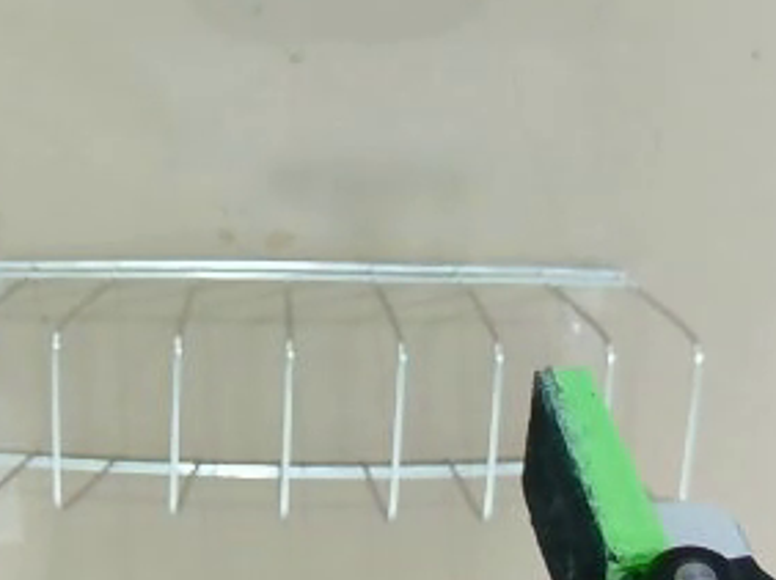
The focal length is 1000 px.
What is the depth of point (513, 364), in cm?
42.8
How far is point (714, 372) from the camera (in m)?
0.425
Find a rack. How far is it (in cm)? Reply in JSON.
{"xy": [185, 372], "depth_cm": 43.2}
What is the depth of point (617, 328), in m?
0.426
